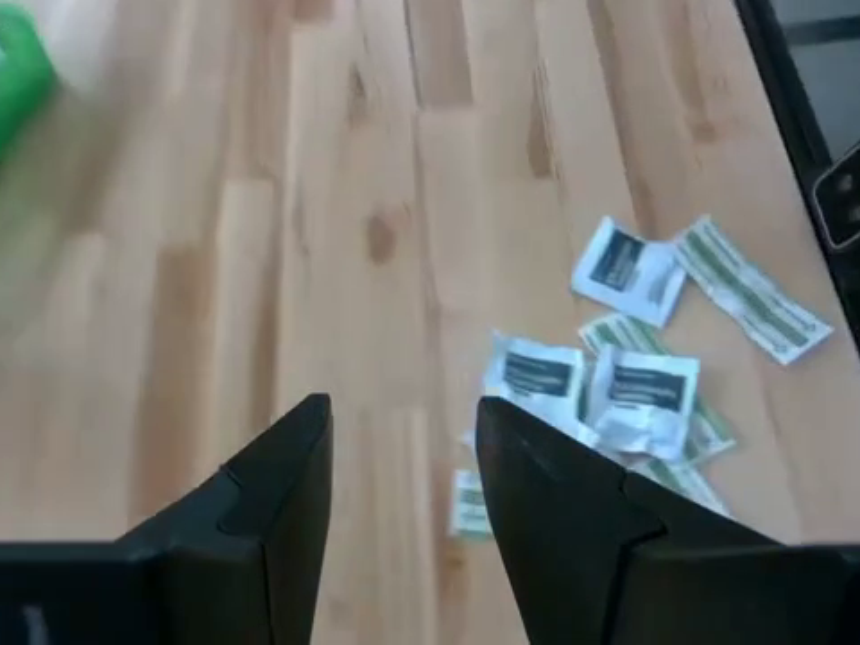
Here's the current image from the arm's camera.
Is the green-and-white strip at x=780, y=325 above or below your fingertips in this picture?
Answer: Above
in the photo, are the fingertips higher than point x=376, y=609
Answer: Yes
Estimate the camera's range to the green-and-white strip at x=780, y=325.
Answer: 31.1 centimeters
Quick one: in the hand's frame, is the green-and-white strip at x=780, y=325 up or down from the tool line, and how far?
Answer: Down 5.0 centimeters
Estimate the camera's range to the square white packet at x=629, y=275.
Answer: 33.3 centimeters
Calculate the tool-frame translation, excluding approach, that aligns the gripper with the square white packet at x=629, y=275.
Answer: Right 14.4 centimeters; down 3.0 centimeters
